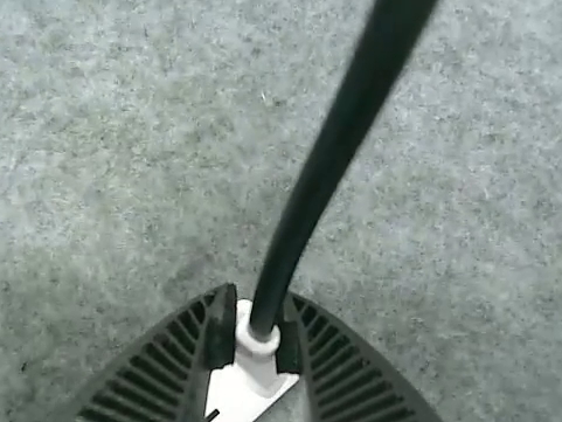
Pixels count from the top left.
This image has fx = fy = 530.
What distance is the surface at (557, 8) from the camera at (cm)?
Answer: 20.5 cm
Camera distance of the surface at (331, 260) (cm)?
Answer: 18.2 cm
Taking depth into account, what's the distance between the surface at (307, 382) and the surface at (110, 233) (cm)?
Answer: 11.6 cm
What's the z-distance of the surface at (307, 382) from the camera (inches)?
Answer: 3.9 in
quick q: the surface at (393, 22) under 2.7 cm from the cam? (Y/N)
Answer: N
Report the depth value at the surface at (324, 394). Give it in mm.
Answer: 94 mm
